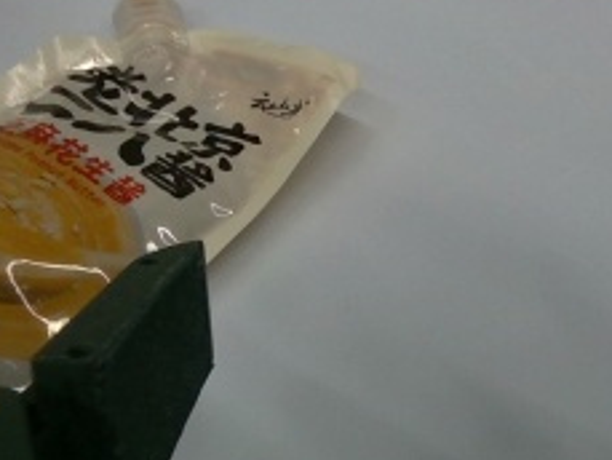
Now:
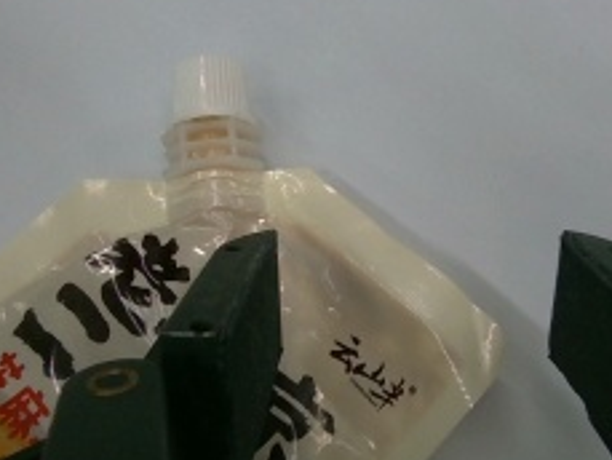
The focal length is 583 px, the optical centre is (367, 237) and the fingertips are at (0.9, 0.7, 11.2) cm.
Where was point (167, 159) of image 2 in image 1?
[116, 25]
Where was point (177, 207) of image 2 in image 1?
[130, 50]
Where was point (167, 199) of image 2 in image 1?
[120, 49]
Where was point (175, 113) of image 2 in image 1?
out of view
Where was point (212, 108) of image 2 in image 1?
out of view
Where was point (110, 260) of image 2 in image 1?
[85, 80]
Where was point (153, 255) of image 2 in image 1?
[117, 74]
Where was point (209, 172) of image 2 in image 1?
[152, 24]
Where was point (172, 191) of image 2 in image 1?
[123, 45]
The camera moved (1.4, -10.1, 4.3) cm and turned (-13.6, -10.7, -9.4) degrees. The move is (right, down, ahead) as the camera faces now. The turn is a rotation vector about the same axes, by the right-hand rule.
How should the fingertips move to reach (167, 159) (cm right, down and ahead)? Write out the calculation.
Same point in image 1: (116, 25)
Lens distortion: small
Without the rotation = (116, 25) rotated by (13.6, 10.7, 9.4) degrees = (264, -165)
Parallax in y = -165 - 159 = -324 px
Pixels from centre = -165 - 237 = -402 px
Depth = (focal length * move down - pixels from centre * move ahead) / parallax = (583 * (-10.1) - (-402) * 4.3) / (-324) = (-5888.3 - (-1728.6)) / (-324) = -4159.7 / (-324) = 12.8 cm
Right of the camera = (x - centre x) * depth / focal length = (167 - 367) * 12.8 / 583 = -4.4 cm
Down from the camera = (y - centre y) * depth / focal length = (159 - 237) * 12.8 / 583 = -1.7 cm
Offset = (right, down, depth) - fingertips = (-4.4, -1.7, 12.8) - (0.9, 0.7, 11.2) = (-5.3, -2.4, 1.6) cm
Is that point where the fingertips would close? no
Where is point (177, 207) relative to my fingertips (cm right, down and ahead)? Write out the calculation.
Same point in image 1: (130, 50)
Lens distortion: small
Without the rotation = (130, 50) rotated by (13.6, 10.7, 9.4) degrees = (276, -134)
Parallax in y = -134 - 207 = -341 px
Pixels from centre = -134 - 237 = -371 px
Depth = (focal length * move down - pixels from centre * move ahead) / parallax = (583 * (-10.1) - (-371) * 4.3) / (-341) = (-5888.3 - (-1595.3)) / (-341) = -4293 / (-341) = 12.6 cm
Right of the camera = (x - centre x) * depth / focal length = (177 - 367) * 12.6 / 583 = -4.1 cm
Down from the camera = (y - centre y) * depth / focal length = (207 - 237) * 12.6 / 583 = -0.6 cm
Offset = (right, down, depth) - fingertips = (-4.1, -0.6, 12.6) - (0.9, 0.7, 11.2) = (-5.0, -1.3, 1.4) cm
Is that point where the fingertips would close? no
